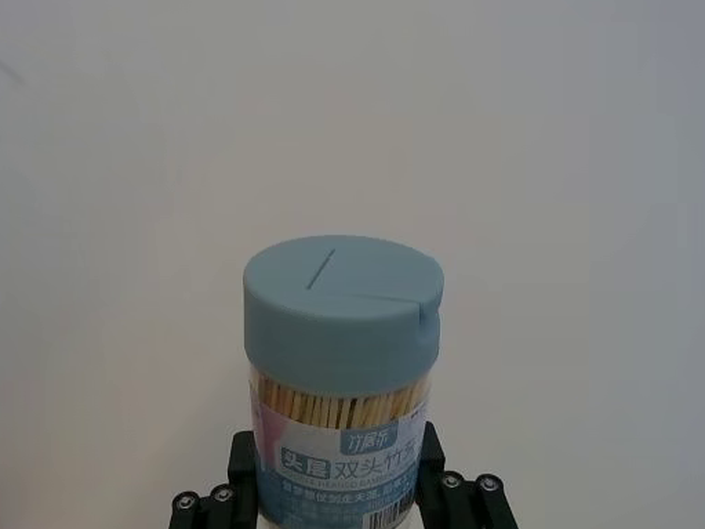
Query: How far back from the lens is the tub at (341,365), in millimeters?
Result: About 105 millimeters.
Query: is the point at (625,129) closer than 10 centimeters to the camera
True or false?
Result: False
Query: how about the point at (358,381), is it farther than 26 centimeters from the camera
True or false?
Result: False
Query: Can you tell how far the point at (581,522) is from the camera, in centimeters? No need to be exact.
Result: Close to 35 centimeters.
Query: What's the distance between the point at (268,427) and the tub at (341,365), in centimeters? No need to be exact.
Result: Roughly 3 centimeters.
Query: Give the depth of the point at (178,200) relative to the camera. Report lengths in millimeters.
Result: I'd estimate 336 millimeters.
